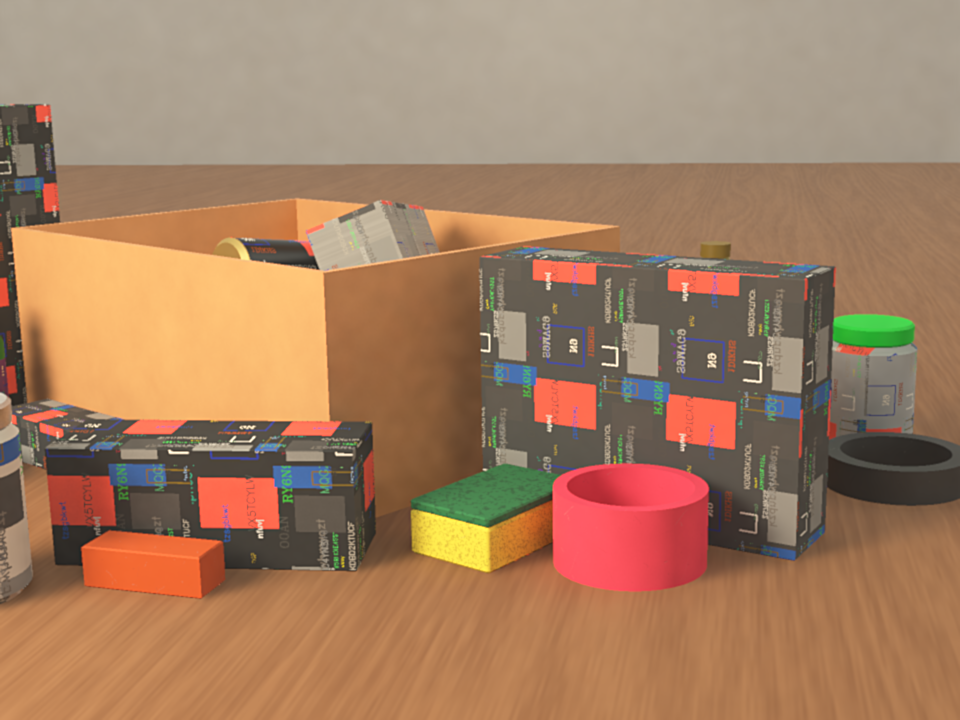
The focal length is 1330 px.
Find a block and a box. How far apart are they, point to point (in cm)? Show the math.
Block: pixel (154, 564), depth ≈ 76.3 cm
Box: pixel (667, 378), depth ≈ 82.3 cm
Difference across the image ≈ 32.0 cm
Depth difference = 82.3 − 76.3 = 6.0 cm
Straight-line distance = √(difference across the image² + depth difference²) = √(32.0² + 6.0²) = 32.6 cm
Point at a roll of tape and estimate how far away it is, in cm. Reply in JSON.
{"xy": [894, 479], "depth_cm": 89.5}
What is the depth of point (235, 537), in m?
0.80
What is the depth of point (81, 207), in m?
3.00
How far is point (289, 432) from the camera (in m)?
0.82
